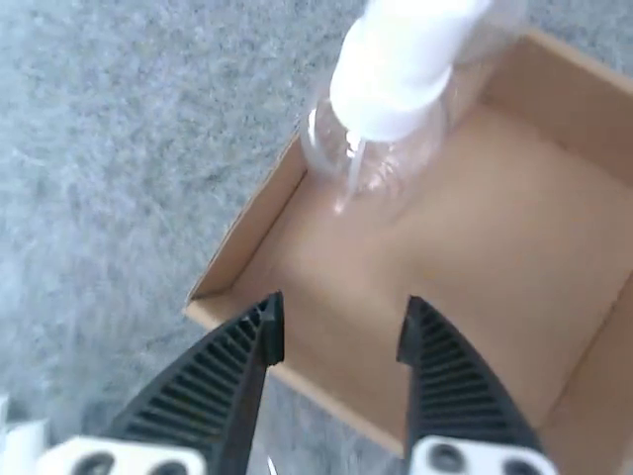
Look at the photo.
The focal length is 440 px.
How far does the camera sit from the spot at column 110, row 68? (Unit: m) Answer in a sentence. The spot at column 110, row 68 appears at a camera distance of 0.226 m.
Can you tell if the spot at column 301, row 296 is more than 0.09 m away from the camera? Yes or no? yes
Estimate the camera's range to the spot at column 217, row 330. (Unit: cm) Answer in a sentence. The distance from the camera to the spot at column 217, row 330 is 11.2 cm.
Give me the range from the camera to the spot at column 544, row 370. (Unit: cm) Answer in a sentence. Along the camera's viewing axis, the spot at column 544, row 370 is 20.0 cm out.
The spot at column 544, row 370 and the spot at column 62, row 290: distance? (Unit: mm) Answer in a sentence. The spot at column 544, row 370 and the spot at column 62, row 290 are 223 mm apart.
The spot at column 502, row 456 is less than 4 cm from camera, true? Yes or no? no
